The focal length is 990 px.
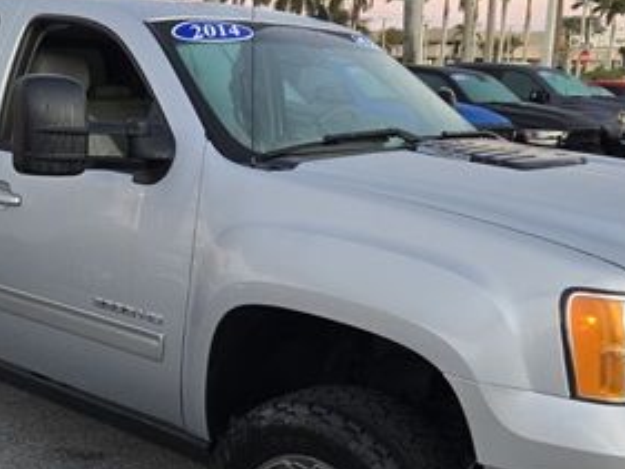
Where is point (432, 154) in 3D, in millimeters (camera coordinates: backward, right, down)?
(-3229, 380, -256)

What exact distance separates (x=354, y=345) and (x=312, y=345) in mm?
192

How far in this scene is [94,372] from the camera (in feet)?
10.6

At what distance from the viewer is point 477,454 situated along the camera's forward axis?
2.31m

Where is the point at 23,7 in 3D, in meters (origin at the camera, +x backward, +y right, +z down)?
(-3.69, -1.09, -0.86)

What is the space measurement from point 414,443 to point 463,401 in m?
0.19

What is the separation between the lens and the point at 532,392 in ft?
7.32

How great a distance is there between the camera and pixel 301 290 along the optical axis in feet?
8.54

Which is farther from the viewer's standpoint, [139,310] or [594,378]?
[139,310]

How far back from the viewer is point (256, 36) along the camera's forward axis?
360cm

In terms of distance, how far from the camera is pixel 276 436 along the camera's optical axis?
102 inches

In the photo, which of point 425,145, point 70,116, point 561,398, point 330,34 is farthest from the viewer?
point 330,34

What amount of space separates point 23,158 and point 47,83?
230 millimetres

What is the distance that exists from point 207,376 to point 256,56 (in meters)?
1.20

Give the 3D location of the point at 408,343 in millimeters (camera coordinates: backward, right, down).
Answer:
(-2383, 225, 261)

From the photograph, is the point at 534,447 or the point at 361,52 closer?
the point at 534,447

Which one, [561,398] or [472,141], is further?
[472,141]

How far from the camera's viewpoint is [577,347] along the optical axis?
2220 mm

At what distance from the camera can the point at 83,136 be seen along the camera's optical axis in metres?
2.85

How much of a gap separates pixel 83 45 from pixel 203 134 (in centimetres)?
99

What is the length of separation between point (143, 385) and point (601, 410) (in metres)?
1.47

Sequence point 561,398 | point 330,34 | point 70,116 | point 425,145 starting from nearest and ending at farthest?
point 561,398
point 70,116
point 425,145
point 330,34

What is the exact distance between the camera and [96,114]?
3.69 m
